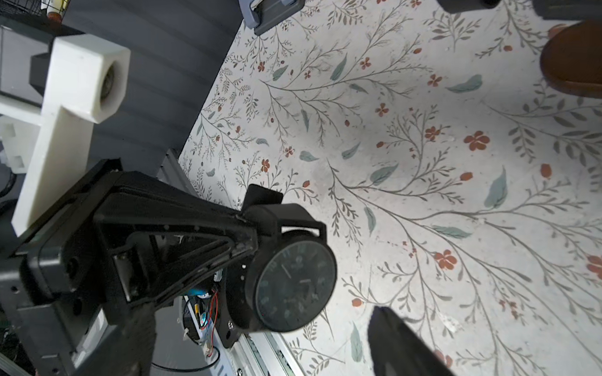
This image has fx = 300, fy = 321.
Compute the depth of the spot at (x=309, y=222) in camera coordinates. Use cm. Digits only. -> 15.6
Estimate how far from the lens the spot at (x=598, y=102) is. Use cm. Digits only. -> 23.0
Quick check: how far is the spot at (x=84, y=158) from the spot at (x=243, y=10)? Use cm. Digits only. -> 42.2
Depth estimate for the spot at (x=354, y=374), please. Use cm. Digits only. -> 30.9
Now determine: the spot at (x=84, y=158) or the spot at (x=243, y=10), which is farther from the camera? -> spot at (x=243, y=10)
